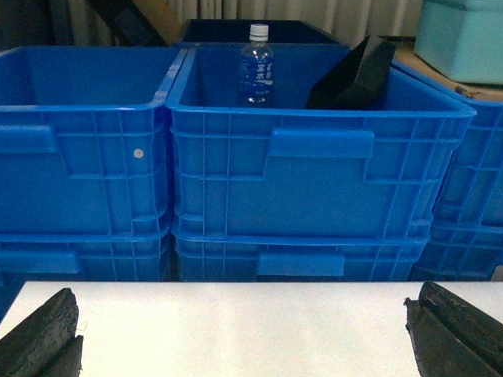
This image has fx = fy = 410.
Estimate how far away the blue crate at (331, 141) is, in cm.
42.9
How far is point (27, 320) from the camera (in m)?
0.085
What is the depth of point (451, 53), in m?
0.524
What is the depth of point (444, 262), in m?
0.540
